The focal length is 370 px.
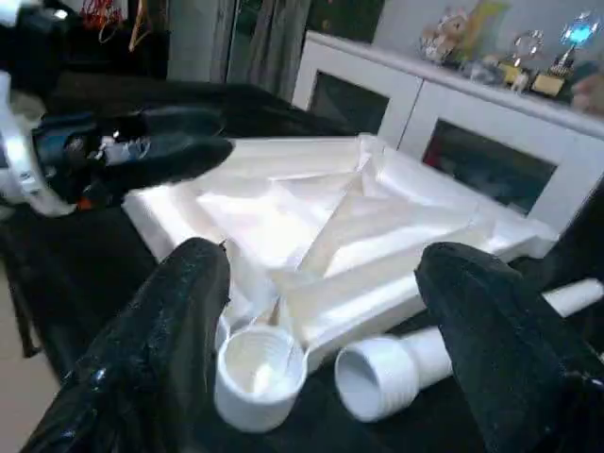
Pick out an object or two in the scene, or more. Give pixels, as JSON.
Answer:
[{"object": "round corner sockets", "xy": [256, 374]}]

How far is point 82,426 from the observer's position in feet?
0.16
